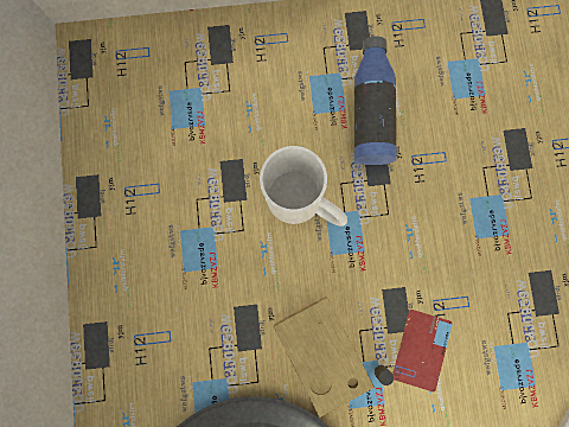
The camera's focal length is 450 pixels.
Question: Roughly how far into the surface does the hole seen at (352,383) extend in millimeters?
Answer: 12 millimeters

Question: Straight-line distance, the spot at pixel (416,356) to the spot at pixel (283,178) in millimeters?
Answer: 269 millimeters

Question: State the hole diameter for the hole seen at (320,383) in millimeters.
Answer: 25 millimeters

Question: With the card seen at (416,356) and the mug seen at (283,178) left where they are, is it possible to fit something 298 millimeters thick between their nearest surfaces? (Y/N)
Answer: N

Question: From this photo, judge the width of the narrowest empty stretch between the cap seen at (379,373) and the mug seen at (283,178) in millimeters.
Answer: 170 millimeters

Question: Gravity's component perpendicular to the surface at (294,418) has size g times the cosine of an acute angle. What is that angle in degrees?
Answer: 24 degrees

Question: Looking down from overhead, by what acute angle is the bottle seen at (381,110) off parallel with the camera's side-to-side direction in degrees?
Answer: 89 degrees

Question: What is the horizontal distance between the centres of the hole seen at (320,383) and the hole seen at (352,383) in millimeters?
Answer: 36 millimeters

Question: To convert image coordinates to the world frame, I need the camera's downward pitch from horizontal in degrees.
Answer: 82 degrees

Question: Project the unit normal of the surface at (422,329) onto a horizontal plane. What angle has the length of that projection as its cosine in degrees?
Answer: 90 degrees

